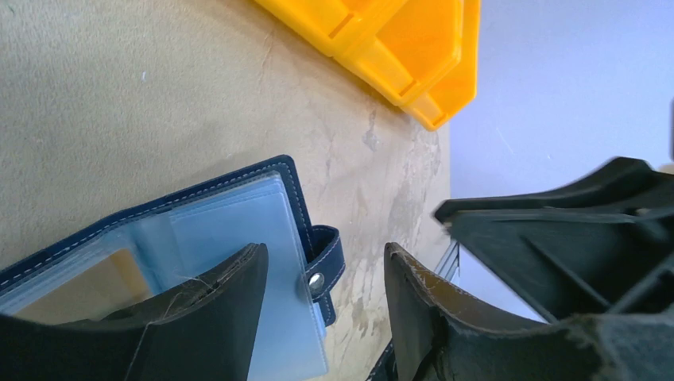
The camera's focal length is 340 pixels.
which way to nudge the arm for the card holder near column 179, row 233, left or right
left

